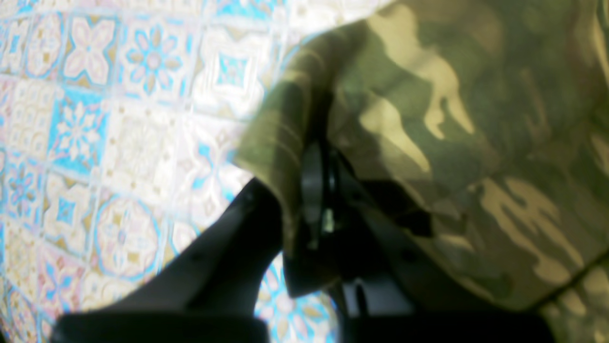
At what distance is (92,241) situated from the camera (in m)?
0.27

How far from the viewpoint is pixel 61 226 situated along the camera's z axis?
28.4cm

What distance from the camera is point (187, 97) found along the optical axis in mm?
235

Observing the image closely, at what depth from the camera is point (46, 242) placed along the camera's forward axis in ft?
0.95

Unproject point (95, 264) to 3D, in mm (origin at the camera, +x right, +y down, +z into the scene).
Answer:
(-223, 94, 266)

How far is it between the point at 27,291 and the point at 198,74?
1.123 ft

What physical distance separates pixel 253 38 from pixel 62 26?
0.25 m

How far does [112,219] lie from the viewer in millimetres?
260

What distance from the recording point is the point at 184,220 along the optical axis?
0.776ft

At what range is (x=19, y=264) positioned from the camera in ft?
1.01

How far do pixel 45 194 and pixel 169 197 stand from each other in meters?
0.18

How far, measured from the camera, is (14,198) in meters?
0.32

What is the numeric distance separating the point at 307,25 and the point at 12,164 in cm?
40.7

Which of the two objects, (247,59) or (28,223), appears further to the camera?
(28,223)

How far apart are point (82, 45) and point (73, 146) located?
0.361 ft

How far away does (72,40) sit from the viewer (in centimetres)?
28.3

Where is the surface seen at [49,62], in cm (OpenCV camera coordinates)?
(-30.4, -13.0, 29.6)

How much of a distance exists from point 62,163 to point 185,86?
0.19 m

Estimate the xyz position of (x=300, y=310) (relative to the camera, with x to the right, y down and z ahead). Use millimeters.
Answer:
(-7, 107, 204)

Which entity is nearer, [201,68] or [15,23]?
[201,68]
